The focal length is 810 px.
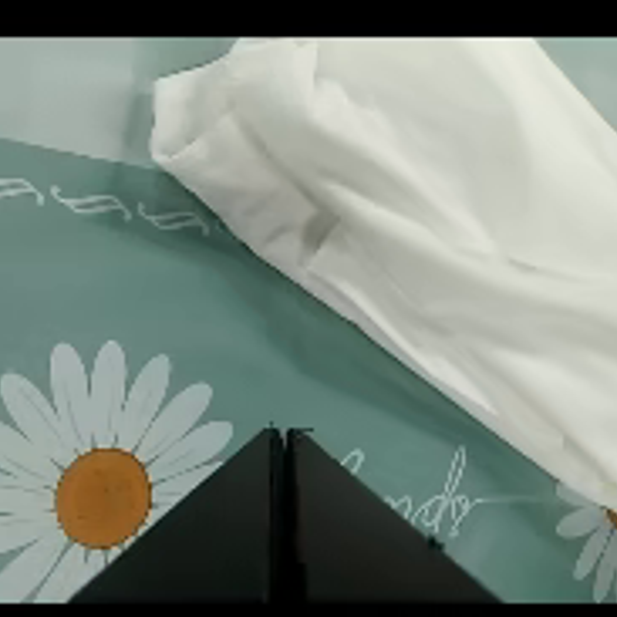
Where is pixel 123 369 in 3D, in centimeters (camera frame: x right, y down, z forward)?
(-7.3, 2.4, 31.6)

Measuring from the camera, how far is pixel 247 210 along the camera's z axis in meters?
0.352

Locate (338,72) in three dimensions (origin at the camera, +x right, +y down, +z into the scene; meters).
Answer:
(0.014, -0.108, 0.373)

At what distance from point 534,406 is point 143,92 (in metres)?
0.229

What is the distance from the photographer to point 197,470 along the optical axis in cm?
32.8

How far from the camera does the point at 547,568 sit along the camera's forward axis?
42.7 cm

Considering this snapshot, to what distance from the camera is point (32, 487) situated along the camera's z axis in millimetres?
292

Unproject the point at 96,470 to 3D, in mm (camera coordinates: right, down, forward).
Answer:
(-81, 62, 305)

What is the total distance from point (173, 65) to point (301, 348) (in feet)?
0.434

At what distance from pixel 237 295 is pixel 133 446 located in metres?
0.078

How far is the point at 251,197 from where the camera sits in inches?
13.93

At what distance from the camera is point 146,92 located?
1.091 feet

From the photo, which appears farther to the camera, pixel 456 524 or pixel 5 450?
pixel 456 524

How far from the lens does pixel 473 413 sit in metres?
0.401

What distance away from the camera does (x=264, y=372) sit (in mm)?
349

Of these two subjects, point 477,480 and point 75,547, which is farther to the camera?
point 477,480

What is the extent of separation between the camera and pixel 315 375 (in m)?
0.363

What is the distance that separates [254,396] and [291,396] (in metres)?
0.018

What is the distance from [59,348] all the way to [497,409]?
0.688 ft

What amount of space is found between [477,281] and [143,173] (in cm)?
15.7
